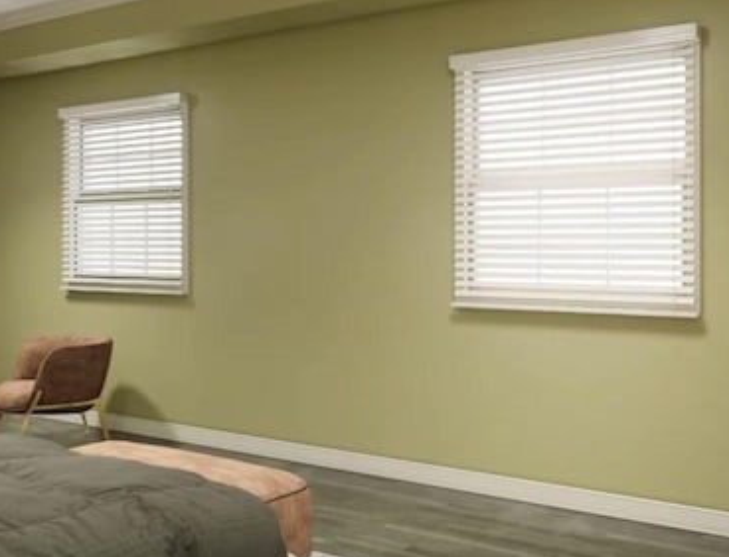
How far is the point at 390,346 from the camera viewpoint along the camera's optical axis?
18.2 ft

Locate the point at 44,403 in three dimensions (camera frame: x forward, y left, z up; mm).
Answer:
(6132, 2022, -788)

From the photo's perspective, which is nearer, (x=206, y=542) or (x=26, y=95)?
(x=206, y=542)

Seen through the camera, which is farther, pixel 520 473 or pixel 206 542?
pixel 520 473

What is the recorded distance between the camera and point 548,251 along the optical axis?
4.97 metres

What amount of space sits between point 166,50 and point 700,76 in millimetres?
3588

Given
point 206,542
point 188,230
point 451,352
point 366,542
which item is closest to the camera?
point 206,542

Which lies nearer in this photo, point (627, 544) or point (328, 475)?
point (627, 544)

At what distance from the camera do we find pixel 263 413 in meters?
6.12

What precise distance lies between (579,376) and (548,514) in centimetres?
69

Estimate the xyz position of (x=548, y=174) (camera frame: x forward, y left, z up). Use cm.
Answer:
(492, -93, 53)

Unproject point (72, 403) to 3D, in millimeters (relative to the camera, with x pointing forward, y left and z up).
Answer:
(6259, 1884, -803)

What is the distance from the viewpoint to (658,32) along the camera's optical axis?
4.52 m

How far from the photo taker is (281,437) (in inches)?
238

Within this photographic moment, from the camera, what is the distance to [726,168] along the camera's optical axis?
4.46 m

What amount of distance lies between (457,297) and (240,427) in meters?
1.84

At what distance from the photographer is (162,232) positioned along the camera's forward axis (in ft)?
21.8

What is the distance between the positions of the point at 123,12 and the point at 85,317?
7.57ft

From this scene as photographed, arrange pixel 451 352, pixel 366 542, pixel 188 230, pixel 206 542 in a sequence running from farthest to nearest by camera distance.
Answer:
pixel 188 230, pixel 451 352, pixel 366 542, pixel 206 542

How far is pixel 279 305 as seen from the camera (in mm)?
6030

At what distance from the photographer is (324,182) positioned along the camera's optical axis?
5792 mm

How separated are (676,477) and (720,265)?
3.30 ft

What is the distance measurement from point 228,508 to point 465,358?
252 centimetres
